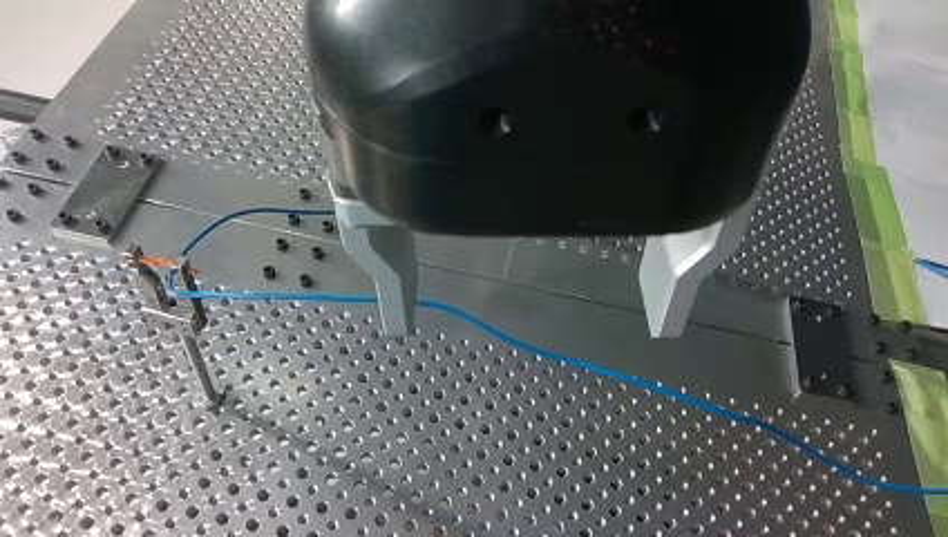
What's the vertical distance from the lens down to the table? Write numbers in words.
Forty-seven centimetres.
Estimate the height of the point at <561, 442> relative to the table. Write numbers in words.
Zero centimetres.
